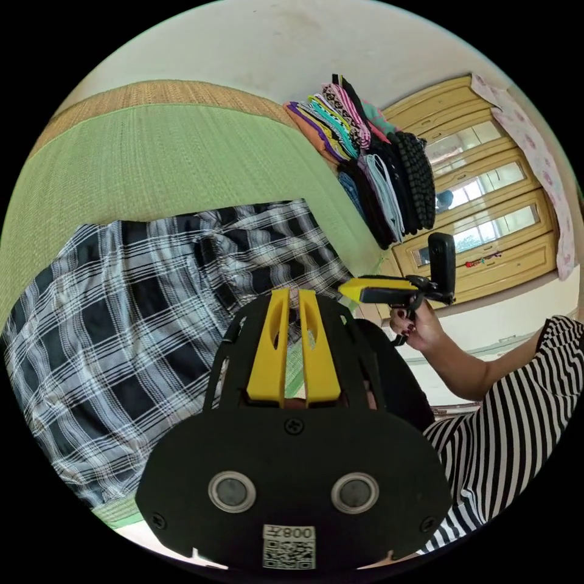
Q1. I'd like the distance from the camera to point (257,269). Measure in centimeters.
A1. 25.1

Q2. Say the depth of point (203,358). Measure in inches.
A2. 7.4

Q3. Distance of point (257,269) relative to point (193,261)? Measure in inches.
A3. 3.7

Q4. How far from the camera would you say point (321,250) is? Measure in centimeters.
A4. 36.3

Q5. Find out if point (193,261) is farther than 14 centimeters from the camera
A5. yep

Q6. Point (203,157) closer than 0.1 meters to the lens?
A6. nope

